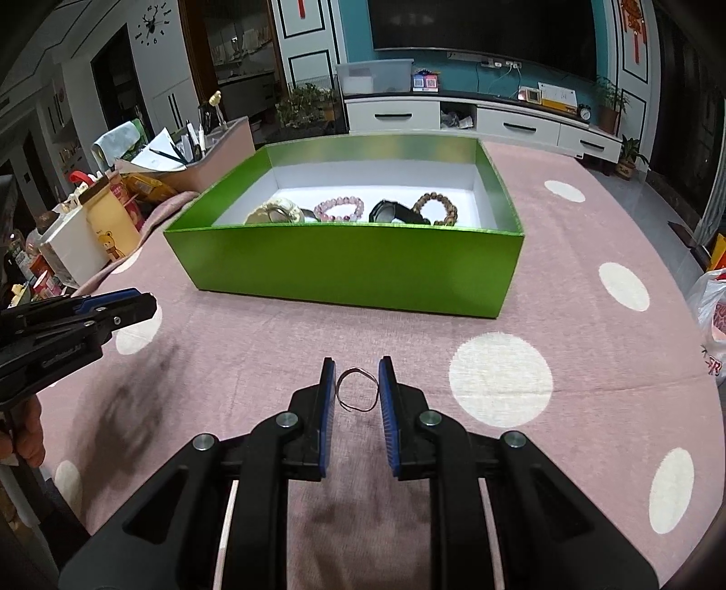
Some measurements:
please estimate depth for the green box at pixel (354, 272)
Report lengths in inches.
7.1
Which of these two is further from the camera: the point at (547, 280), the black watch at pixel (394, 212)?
black watch at pixel (394, 212)
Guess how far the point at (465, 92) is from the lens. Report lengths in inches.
57.5
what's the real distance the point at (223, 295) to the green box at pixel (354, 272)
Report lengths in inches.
5.4
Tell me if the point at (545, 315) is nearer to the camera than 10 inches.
Yes
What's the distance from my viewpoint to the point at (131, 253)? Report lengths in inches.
13.2
